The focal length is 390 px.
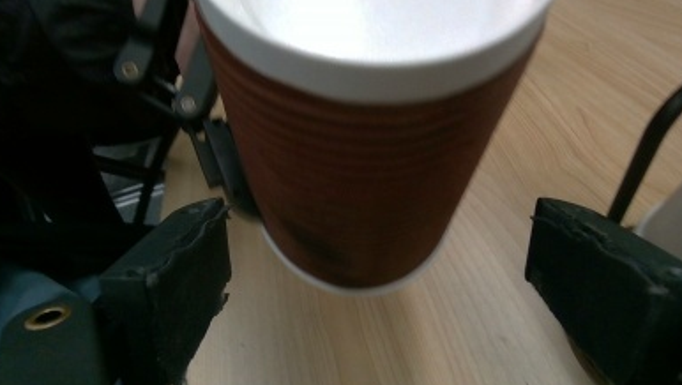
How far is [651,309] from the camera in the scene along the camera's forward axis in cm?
6.1

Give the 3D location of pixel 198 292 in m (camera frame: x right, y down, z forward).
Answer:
(-0.028, 0.020, 0.077)

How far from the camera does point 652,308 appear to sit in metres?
0.061

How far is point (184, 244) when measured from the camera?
74mm

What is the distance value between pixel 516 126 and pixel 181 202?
11.18 inches

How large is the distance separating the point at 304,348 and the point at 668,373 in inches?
7.32

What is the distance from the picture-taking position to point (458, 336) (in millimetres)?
209

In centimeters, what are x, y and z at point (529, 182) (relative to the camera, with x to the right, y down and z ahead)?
(13.1, -0.7, 26.5)

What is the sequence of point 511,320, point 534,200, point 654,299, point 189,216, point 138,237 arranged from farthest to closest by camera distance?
1. point 138,237
2. point 534,200
3. point 511,320
4. point 189,216
5. point 654,299

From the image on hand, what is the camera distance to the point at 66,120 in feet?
0.990

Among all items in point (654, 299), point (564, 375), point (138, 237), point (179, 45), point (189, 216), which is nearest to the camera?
point (654, 299)

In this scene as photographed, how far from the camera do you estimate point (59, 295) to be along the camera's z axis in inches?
9.66

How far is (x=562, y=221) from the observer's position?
8.0 centimetres

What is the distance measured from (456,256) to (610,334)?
0.568ft

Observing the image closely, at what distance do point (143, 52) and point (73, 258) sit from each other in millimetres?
210

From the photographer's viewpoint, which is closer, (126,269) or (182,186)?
(126,269)

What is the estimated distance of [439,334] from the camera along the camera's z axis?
0.693ft

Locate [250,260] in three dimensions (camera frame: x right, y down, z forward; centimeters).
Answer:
(-6.4, 4.8, 27.3)

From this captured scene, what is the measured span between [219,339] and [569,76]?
1.134 feet

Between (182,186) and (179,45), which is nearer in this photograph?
(179,45)

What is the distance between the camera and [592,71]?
326mm

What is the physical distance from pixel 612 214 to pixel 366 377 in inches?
5.65

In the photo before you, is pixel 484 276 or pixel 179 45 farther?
pixel 484 276
